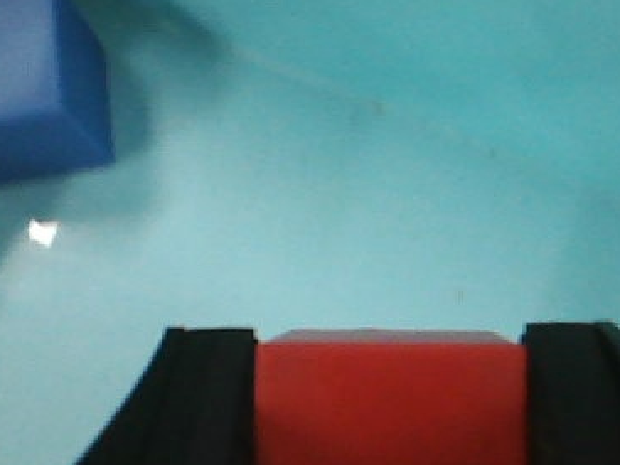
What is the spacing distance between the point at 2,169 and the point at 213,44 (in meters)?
0.064

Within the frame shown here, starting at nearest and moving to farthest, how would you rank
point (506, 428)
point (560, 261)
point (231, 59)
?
point (506, 428)
point (560, 261)
point (231, 59)

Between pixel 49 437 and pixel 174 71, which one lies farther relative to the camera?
pixel 174 71

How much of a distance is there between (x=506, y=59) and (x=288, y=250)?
0.255 ft

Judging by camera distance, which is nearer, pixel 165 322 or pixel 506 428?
pixel 506 428

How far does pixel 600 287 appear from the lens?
211 millimetres

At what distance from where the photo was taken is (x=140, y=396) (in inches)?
3.80

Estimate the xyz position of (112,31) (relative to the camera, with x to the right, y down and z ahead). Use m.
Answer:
(-0.056, -0.057, 0.238)

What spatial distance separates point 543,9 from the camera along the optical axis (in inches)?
6.17

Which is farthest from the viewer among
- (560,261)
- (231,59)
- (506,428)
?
(231,59)

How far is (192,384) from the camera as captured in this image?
96mm

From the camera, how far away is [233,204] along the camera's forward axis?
0.226 metres

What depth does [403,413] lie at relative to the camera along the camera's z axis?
0.097 metres

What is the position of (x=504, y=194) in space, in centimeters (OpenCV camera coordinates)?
(5.2, -1.0, 21.9)

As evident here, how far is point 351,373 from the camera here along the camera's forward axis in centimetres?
9.9

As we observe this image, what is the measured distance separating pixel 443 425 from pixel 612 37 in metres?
0.094

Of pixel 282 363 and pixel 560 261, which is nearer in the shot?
pixel 282 363

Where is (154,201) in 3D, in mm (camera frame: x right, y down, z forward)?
(-41, -9, 228)

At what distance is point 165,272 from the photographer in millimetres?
223

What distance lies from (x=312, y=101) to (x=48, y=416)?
0.341 feet

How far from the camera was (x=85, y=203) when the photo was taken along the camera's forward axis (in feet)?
0.752

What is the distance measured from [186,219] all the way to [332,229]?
0.039m

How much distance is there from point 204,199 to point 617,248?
11.0 cm
